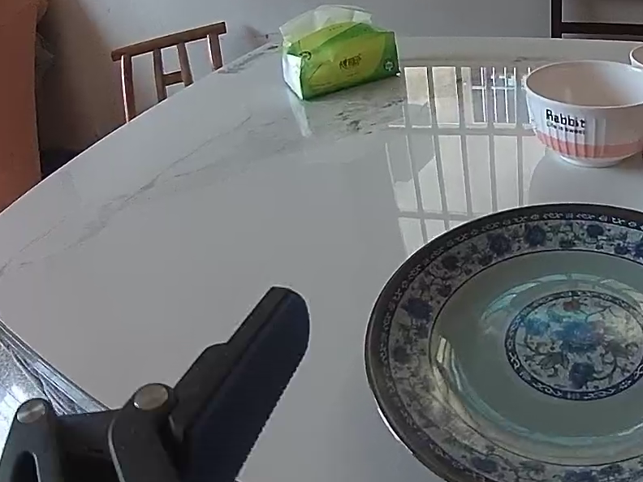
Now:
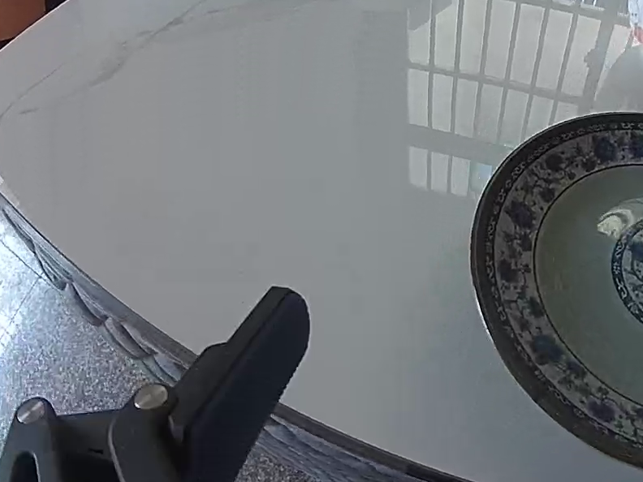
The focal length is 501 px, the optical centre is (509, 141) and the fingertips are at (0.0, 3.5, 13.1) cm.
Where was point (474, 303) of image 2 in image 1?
[366, 380]
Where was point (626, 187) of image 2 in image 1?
[523, 273]
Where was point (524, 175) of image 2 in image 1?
[420, 276]
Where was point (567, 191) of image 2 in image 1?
[464, 285]
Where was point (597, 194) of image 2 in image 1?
[495, 283]
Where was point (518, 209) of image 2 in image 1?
[415, 305]
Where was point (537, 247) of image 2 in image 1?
[433, 334]
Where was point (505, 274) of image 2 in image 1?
[399, 357]
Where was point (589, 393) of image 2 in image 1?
[473, 450]
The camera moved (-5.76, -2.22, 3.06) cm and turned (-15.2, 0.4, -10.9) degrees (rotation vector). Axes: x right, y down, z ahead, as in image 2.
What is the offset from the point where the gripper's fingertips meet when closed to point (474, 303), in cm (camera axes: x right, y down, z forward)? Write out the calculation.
Same point in image 1: (366, 380)
Lens distortion: too large to triangulate
Estimated depth: about 18.4 cm
Right of the camera: about -1.4 cm
Down from the camera: about 6.2 cm
Offset = (right, down, depth) - fingertips = (-1.4, 6.2, 18.4) - (0.0, 3.5, 13.1) = (-1.4, 2.7, 5.3) cm
Between the fingers? no
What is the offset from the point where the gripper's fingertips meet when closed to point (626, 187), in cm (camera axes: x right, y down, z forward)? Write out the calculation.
Same point in image 1: (523, 273)
Lens distortion: small
Corrected for the turn = (523, 273) rotated by (15.2, -0.4, 10.9) degrees = (507, 138)
Shift in x = 507 - 626 = -119 px
Pixels from centre = 507 - 509 = -2 px
Depth = (focal length * move right - pixels from centre * move ahead) / shift = (501 * (-5.76) - (-2) * 3.06) / (-119) = (-2885.76 - (-6.12)) / (-119) = -2879.64 / (-119) = 24.2 cm
Right of the camera: about 5.8 cm
Down from the camera: about 2.2 cm
Offset = (right, down, depth) - fingertips = (5.8, 2.2, 24.2) - (0.0, 3.5, 13.1) = (5.8, -1.3, 11.1) cm
Between the fingers? no
